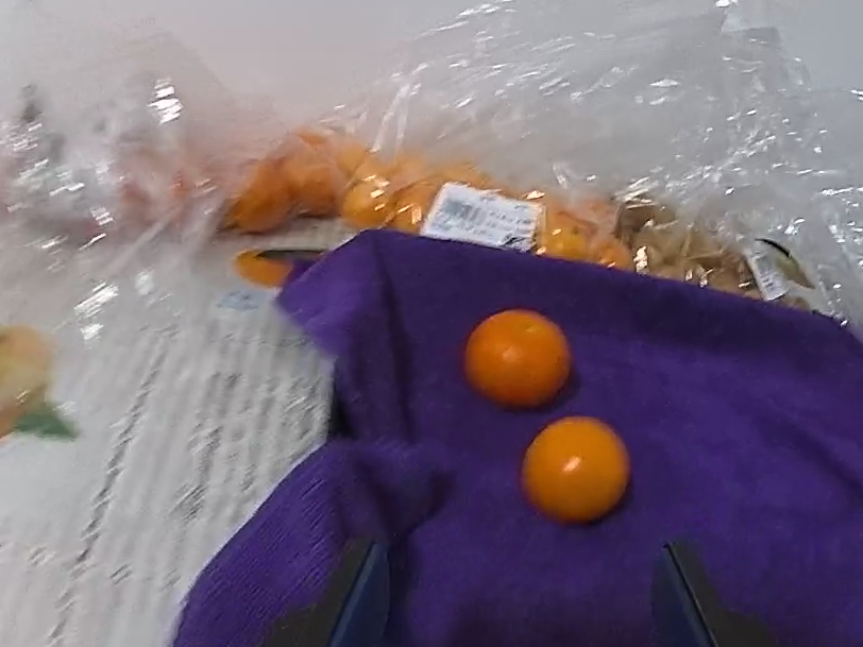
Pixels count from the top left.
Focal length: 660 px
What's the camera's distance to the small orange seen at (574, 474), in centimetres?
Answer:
20.3cm
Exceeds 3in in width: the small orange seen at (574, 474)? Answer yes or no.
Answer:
No
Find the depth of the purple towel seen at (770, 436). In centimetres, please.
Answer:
28.9cm
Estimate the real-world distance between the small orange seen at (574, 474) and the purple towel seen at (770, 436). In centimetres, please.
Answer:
13.1cm
